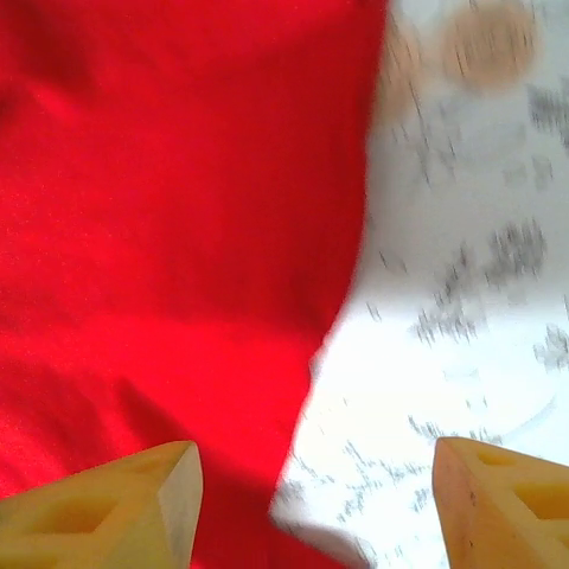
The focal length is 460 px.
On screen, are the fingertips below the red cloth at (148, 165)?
yes

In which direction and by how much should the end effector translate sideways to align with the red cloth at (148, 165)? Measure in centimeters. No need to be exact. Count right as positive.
-5

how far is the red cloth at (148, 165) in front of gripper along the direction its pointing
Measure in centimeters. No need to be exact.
9

